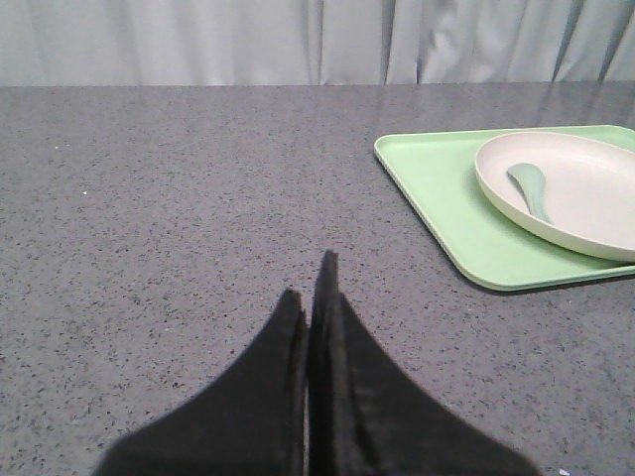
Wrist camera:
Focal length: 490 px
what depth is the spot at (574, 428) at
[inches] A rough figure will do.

~12 in

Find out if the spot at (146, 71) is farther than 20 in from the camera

yes

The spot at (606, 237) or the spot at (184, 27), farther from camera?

the spot at (184, 27)

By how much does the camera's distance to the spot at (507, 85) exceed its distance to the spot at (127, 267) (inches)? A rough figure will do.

~17 in

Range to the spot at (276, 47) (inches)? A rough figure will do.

~28 in

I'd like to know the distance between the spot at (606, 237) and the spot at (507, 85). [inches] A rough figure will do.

~17 in

